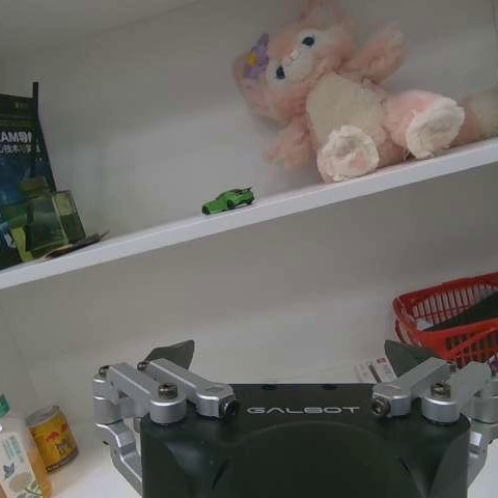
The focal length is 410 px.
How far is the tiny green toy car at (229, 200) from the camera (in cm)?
56.7
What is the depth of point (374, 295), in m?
0.726
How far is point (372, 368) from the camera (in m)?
0.685
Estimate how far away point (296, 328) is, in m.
0.746
